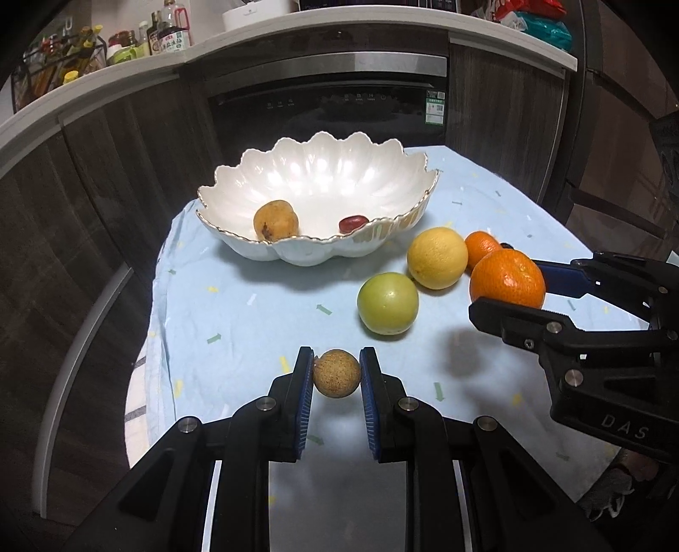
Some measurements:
Q1. Depth to point [285, 460], please. In millimeters, please. Roughly is fine.
A1. 64 mm.

Q2. What is the distance between point [159, 127] and point [556, 317], measured point to point in millimeters? Roughly is fine.
A2. Close to 692 mm.

Q3. Tell me the distance from the camera to point [159, 127]. In millimeters, please. Roughly is fine.
A3. Roughly 400 mm.

Q4. Next: point [556, 317] or point [508, 130], which is closer to the camera?
A4. Point [556, 317], by the look of it.

